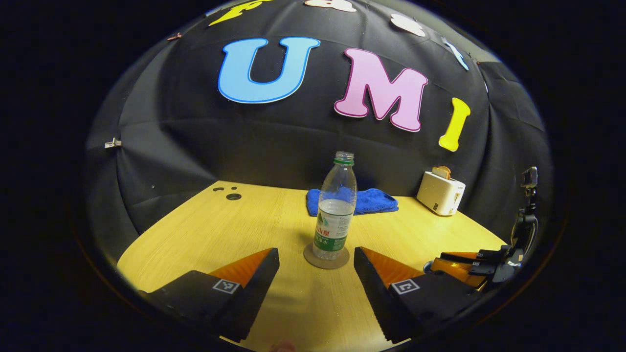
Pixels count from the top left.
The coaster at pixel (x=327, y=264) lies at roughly 0.273 m from the camera.
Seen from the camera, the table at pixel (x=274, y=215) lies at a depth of 0.444 m.
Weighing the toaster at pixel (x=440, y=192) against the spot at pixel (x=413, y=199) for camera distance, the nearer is the toaster at pixel (x=440, y=192).
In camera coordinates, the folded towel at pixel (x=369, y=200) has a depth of 0.587 m.
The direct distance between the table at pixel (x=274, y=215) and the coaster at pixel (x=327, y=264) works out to 0.236 m.
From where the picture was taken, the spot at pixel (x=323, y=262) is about 0.277 m away.
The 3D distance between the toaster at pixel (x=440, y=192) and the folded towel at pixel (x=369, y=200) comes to 0.338 m.
